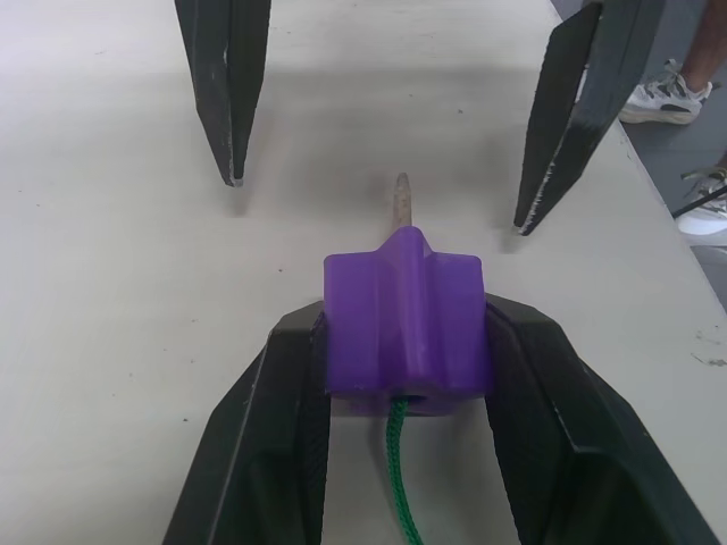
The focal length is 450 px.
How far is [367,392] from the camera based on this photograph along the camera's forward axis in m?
0.077

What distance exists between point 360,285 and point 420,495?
0.137ft

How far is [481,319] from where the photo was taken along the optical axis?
0.273 ft

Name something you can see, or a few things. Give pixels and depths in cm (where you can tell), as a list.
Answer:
- green lace (397, 476)
- purple block (407, 324): 7.5 cm

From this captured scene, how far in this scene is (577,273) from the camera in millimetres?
112

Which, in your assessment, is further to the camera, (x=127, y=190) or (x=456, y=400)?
(x=127, y=190)

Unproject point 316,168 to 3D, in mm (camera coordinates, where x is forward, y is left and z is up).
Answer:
(127, 14, 29)

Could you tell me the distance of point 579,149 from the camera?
0.306 ft

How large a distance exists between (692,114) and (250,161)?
4.717ft

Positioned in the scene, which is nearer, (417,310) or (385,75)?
(417,310)

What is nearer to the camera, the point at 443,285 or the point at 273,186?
the point at 443,285

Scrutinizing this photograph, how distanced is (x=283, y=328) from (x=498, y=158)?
87 millimetres

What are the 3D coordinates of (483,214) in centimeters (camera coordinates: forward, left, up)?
(12.0, -3.2, 1.5)

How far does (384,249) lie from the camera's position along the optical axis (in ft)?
0.285

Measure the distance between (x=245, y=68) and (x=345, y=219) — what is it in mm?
43

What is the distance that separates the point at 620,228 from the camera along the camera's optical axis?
120 mm

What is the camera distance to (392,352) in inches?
2.98

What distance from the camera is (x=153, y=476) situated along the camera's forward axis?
0.281 ft
